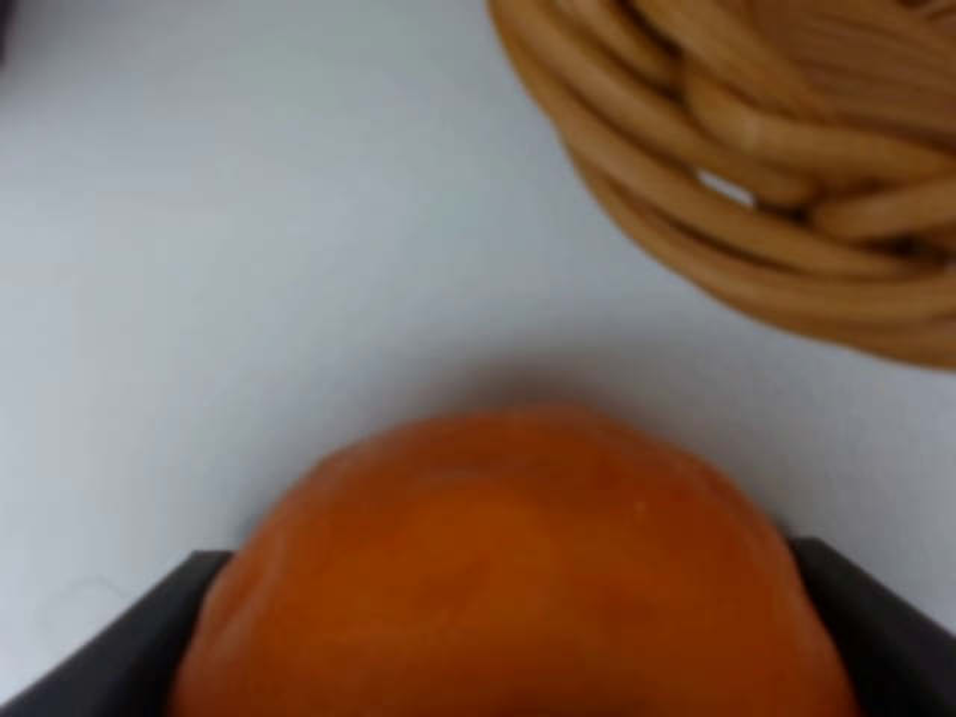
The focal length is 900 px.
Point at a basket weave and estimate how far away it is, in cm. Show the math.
Location: (838, 253)
Edge pixels: (666, 263), (802, 72)
Size in the image = sqrt((802 - 666)^2 + (263 - 72)^2) = 234 px
Actual size ≈ 1.5 cm
Distance from the camera = focal length * actual size / size in the image = 900 * 1.5 / 234 = 5.8 cm
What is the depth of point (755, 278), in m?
0.062
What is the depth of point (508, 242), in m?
0.129
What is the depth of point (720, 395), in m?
0.129
